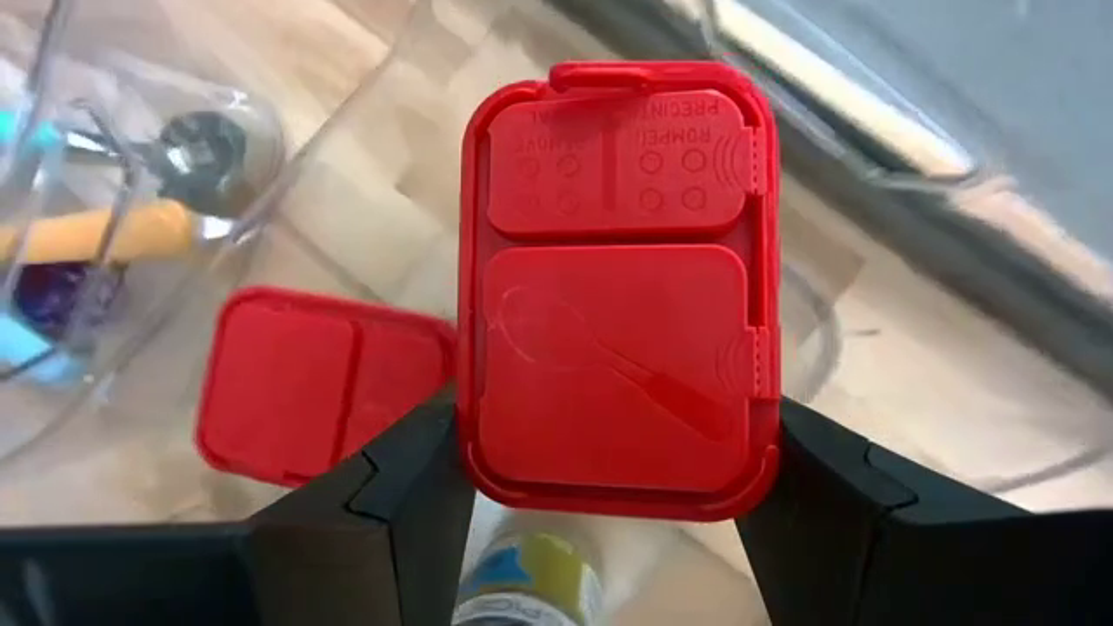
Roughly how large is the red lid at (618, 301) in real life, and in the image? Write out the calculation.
Real size ≈ 6.5 cm
Edge pixels: (618, 63), (618, 513)
Apparent size = 513 − 63 = 450 px
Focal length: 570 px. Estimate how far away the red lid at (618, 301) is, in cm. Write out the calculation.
Depth = focal length × real size / apparent size = 570 × 6.5 / 450 = 8.2 cm
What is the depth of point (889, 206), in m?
0.202
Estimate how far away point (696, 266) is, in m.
0.079
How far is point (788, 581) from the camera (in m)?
0.084
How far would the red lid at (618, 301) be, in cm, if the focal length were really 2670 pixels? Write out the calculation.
Depth = focal length × real size / apparent size = 2670 × 6.5 / 450 = 38.6 cm
